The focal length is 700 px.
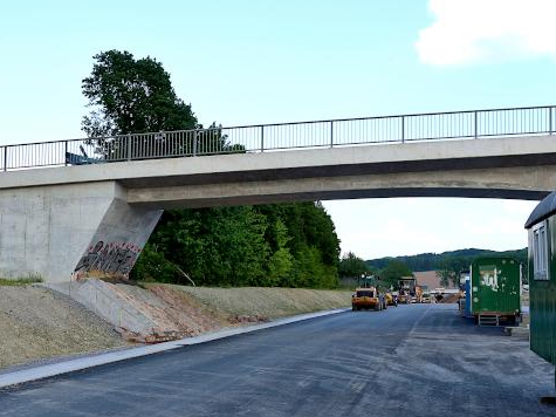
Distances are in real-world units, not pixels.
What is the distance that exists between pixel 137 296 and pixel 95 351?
9.50 metres

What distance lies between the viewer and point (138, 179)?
28862mm

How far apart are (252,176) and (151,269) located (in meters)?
14.2

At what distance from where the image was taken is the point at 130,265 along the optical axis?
32.8m

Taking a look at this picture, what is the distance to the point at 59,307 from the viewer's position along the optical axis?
81.9ft

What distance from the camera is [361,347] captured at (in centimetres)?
2265

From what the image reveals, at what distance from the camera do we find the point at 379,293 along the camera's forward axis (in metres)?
66.3

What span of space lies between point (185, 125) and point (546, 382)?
30.6m

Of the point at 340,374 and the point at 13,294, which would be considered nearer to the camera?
the point at 340,374

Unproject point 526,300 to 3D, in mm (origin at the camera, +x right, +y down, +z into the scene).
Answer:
(24866, 9335, 72384)

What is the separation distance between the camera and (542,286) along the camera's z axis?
11.7 m

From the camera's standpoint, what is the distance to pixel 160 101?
4230 cm

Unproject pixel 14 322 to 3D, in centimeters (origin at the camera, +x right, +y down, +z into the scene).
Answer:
(-813, 351, 2089)

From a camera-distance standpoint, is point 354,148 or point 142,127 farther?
point 142,127

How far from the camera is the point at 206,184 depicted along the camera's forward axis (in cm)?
2959

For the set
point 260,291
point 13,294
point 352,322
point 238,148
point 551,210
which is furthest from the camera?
point 260,291

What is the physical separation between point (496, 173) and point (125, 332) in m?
14.9

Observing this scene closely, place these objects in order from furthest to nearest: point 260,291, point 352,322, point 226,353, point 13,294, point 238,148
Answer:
point 260,291 > point 352,322 > point 238,148 > point 13,294 > point 226,353

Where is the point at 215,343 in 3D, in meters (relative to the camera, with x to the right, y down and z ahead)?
(-2.15, 4.66, 23.81)

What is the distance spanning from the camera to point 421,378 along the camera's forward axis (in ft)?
50.1

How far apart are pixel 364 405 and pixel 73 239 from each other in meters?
20.0

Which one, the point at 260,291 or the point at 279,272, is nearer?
the point at 260,291

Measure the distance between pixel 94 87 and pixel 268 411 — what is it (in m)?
36.3
